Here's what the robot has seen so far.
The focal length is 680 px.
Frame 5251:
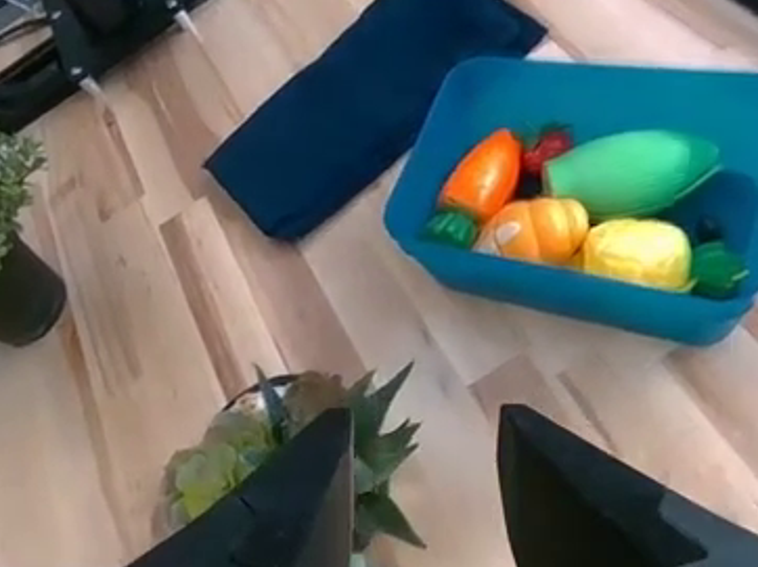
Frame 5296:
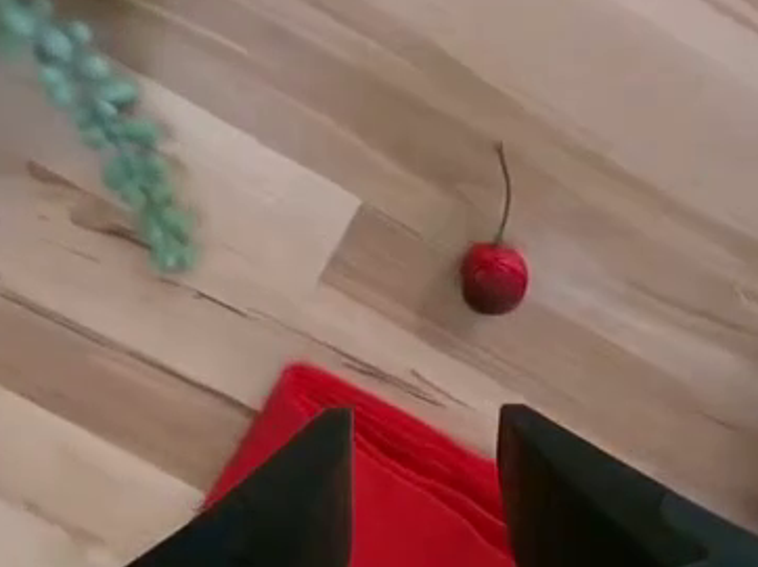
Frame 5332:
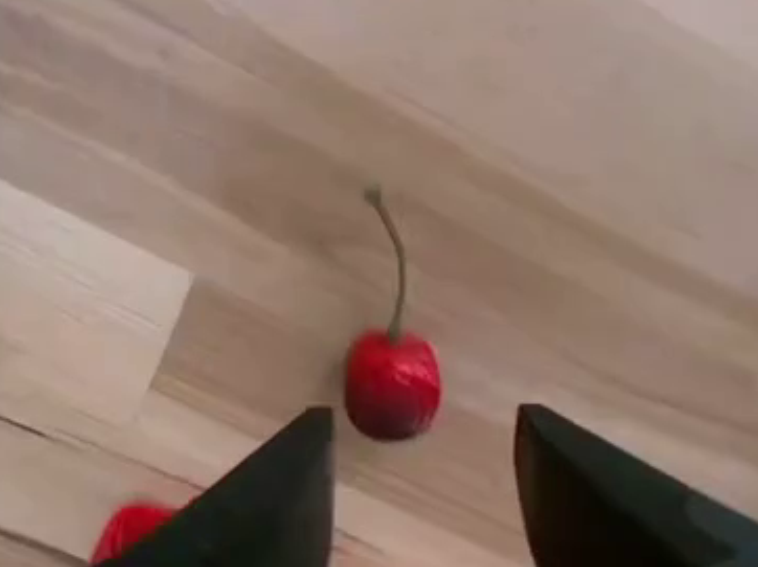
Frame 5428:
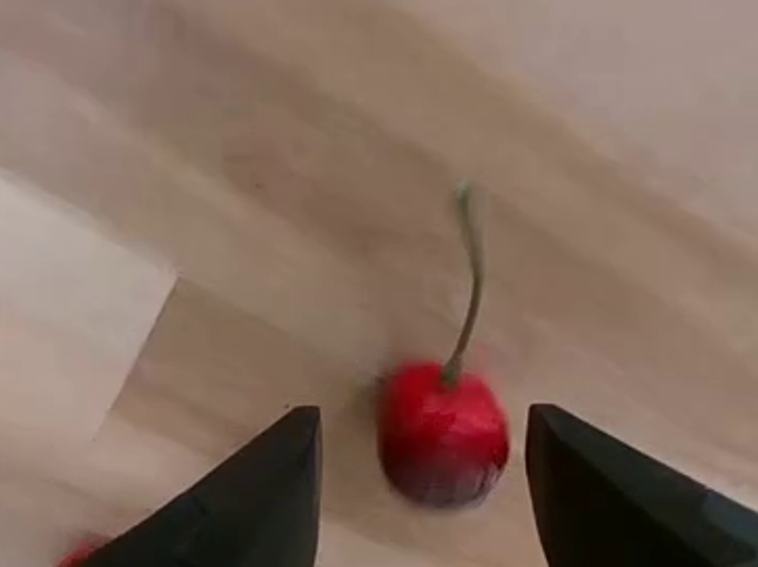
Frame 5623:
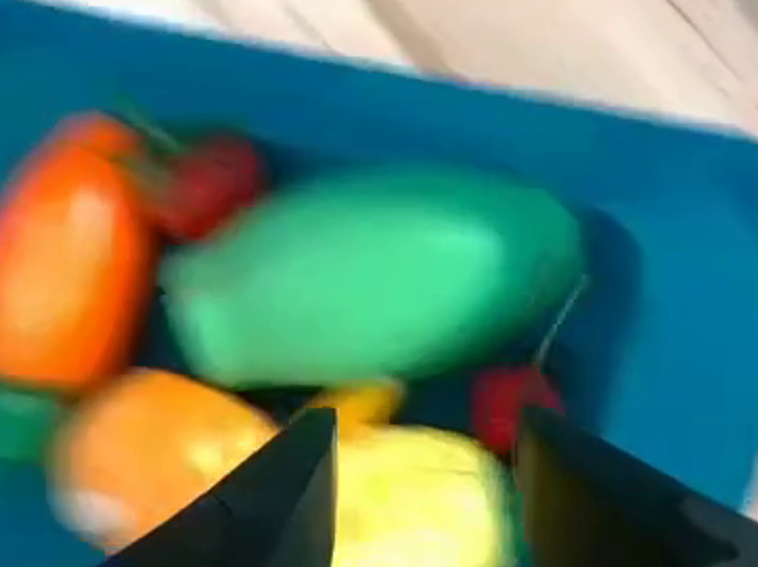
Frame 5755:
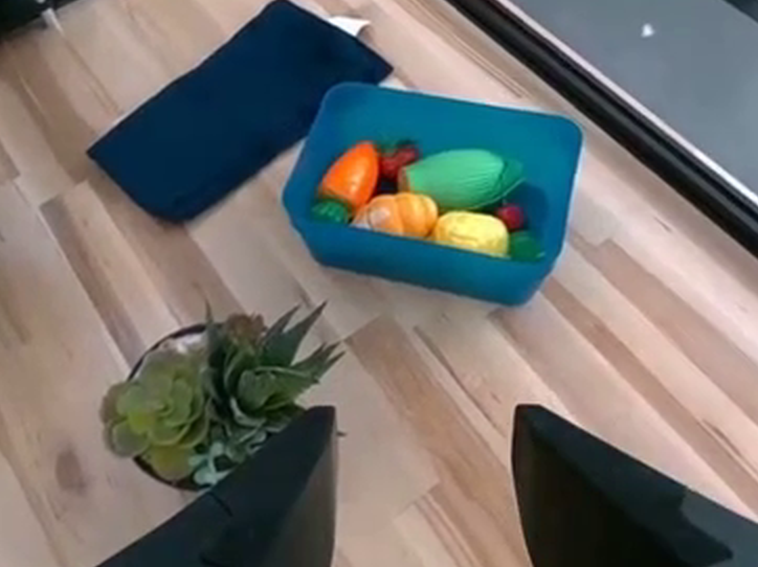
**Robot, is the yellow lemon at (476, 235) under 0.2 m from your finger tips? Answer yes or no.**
no

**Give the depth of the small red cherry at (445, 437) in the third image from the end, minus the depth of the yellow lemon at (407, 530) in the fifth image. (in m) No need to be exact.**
-0.04 m

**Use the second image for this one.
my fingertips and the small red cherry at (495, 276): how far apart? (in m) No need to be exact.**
approximately 0.11 m

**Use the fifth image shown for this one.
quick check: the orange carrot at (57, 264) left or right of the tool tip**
left

